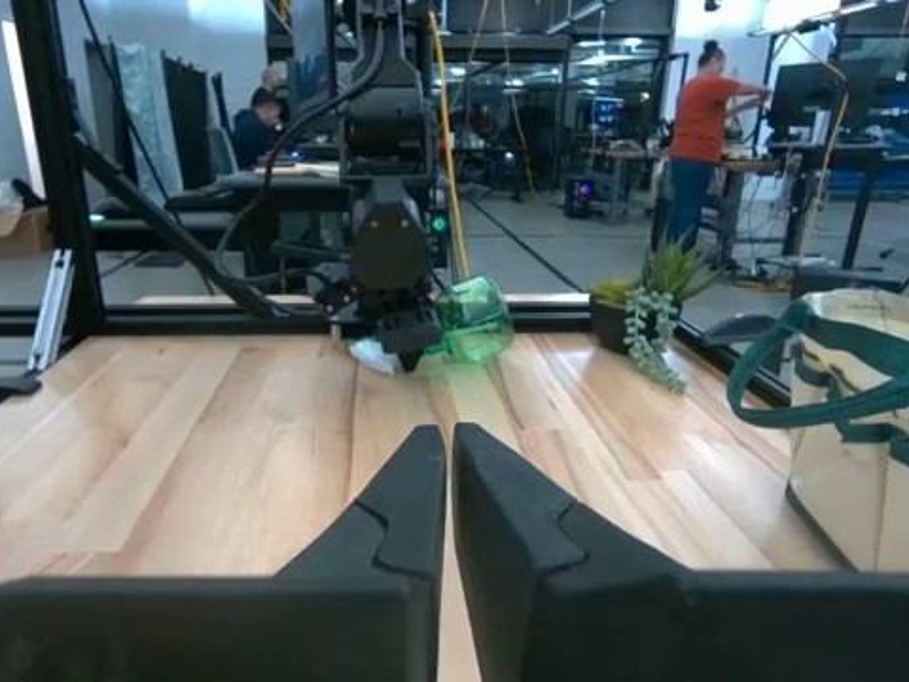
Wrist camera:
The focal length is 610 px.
lateral correction for the bag at (891, 417) (mm): right by 231
fingers to the bag at (891, 417) forward along the approach axis (mm): 166
